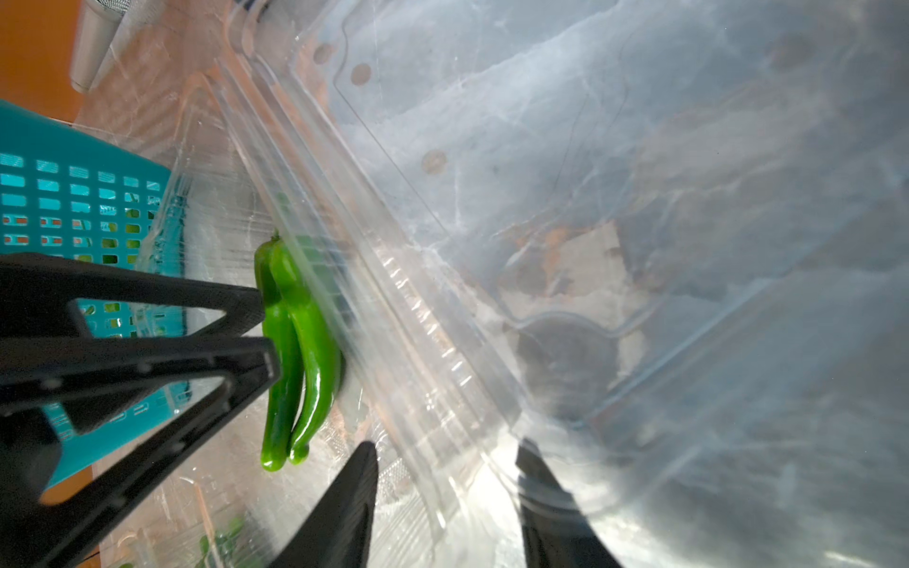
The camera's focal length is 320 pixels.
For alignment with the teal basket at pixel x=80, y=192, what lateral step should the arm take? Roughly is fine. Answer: left: 10in
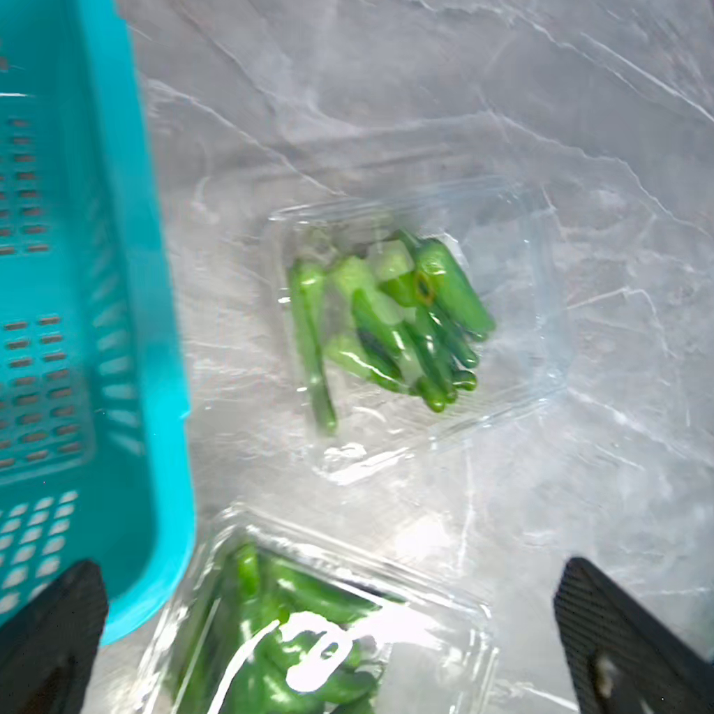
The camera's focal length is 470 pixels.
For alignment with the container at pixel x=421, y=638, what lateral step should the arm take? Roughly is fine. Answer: right: 2in
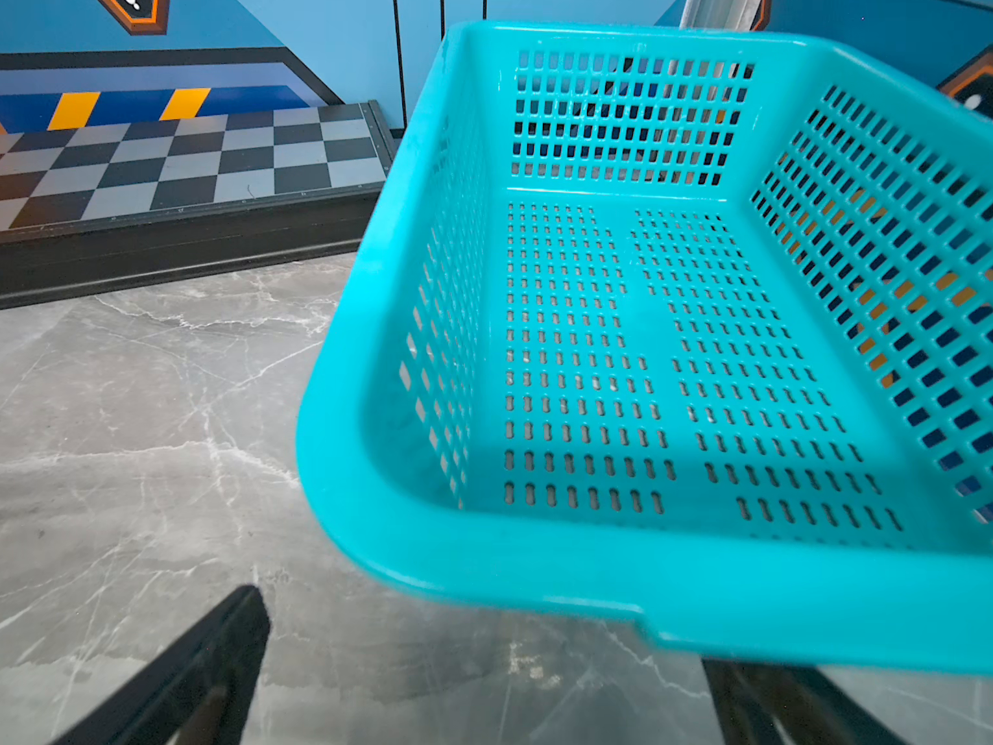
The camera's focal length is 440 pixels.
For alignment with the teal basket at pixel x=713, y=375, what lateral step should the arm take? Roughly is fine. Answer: right: 5in
